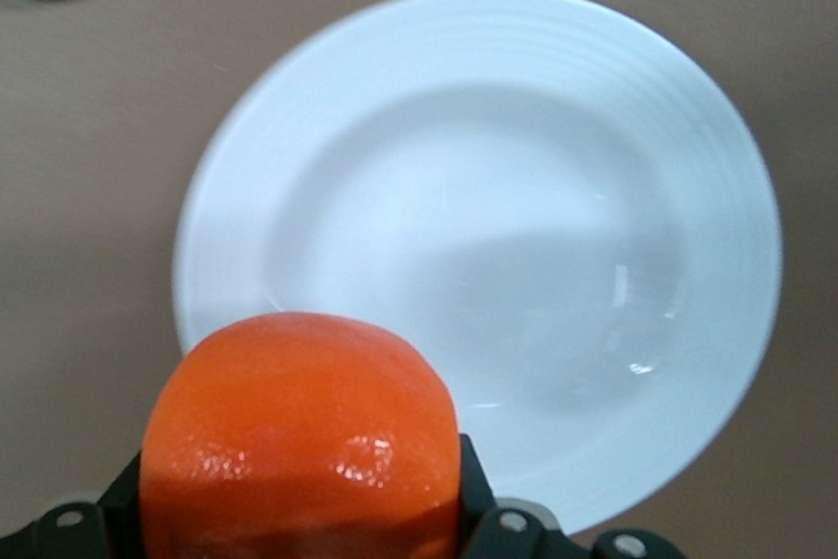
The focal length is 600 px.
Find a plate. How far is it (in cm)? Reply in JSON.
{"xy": [496, 175], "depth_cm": 22.9}
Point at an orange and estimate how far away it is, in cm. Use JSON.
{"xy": [301, 447], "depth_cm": 11.7}
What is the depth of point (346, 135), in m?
0.214
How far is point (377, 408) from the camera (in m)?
0.123
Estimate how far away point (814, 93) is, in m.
0.223
